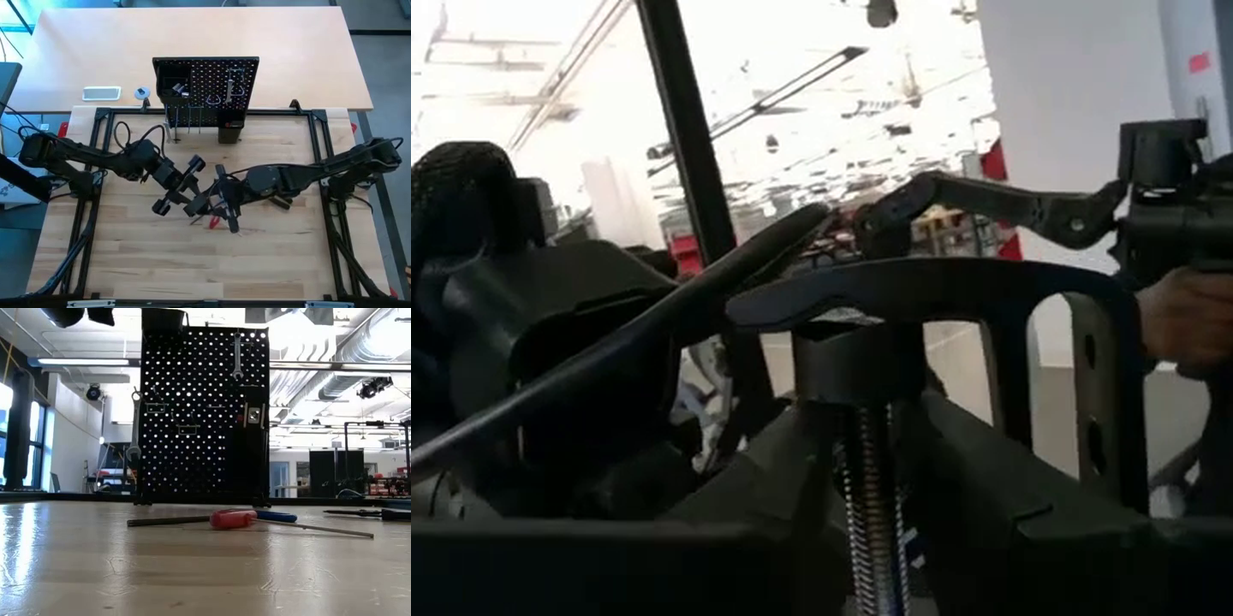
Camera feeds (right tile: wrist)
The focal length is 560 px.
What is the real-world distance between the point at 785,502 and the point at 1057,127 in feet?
11.72

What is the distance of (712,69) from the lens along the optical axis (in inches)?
165.23

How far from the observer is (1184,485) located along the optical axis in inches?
35.81

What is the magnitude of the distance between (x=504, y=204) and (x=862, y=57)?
4504 mm

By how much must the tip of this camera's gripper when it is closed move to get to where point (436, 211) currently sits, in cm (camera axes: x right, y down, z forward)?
(-12.4, -4.9, 5.3)

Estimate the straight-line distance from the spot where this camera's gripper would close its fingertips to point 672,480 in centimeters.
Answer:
8.5

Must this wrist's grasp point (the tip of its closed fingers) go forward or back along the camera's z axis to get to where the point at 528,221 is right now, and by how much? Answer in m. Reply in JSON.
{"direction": "forward", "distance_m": 0.073}

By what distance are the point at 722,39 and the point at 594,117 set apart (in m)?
1.11

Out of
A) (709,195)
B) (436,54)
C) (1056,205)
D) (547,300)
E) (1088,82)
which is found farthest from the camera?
(436,54)

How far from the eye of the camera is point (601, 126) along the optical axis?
3920 millimetres

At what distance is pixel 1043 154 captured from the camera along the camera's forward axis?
3.28 m

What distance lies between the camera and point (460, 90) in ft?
12.23

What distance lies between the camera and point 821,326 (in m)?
0.10

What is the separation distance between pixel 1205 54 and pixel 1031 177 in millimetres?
1003

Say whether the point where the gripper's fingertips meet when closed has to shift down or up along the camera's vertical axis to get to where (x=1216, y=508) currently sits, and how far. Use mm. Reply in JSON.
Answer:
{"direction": "down", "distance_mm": 246}

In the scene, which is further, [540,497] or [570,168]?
[570,168]

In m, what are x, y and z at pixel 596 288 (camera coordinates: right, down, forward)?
(-0.063, -0.005, 0.154)

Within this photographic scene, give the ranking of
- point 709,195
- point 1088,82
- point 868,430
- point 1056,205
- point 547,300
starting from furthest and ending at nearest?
1. point 1088,82
2. point 709,195
3. point 1056,205
4. point 547,300
5. point 868,430

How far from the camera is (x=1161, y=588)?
0.04 m

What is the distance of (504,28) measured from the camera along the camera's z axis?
3.66 meters

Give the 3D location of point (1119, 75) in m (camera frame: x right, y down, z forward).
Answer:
(1.563, -1.229, 2.902)

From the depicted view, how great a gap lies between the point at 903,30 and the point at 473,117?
3.14 metres

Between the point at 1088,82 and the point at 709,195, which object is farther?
the point at 1088,82

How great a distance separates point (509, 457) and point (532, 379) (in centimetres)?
2.5

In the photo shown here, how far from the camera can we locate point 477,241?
171 mm

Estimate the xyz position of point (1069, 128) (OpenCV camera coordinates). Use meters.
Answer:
(1.405, -1.015, 3.141)

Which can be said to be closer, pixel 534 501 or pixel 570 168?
pixel 534 501
